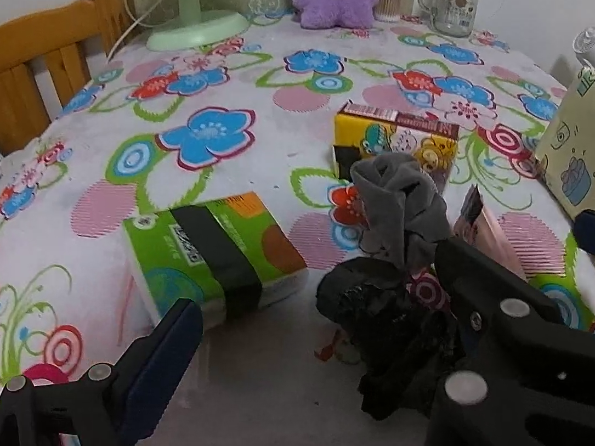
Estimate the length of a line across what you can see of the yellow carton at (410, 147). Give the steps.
True span ≈ 7.3 cm
Opposite edges: (334, 138), (456, 153)
Apparent span = √((456 − 334)² + (153 − 138)²) = 123 px
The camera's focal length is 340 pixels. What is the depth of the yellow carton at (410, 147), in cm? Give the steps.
Distance from the camera = focal length × true span ÷ apparent span = 340 × 7.3 ÷ 123 = 20.2 cm
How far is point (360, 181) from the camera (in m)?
0.15
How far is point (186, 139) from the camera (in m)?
0.25
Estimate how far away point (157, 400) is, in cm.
7.3
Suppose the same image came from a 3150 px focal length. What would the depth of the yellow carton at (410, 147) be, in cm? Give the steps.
Distance from the camera = focal length × true span ÷ apparent span = 3150 × 7.3 ÷ 123 = 187.0 cm
